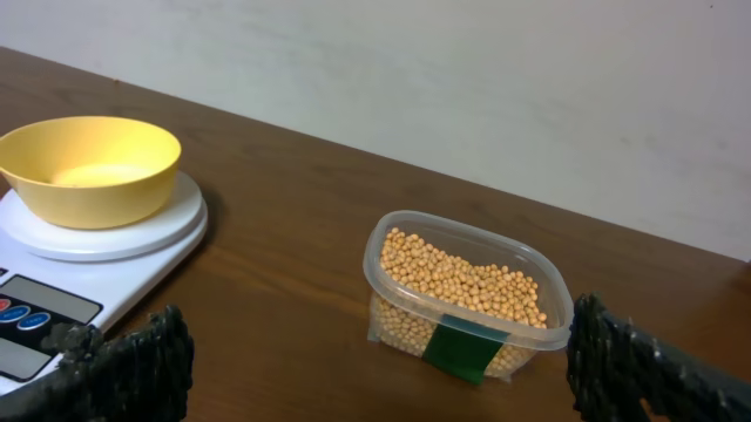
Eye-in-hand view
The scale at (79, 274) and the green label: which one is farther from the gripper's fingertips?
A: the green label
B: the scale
B

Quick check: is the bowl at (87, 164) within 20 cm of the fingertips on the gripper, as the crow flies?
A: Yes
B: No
B

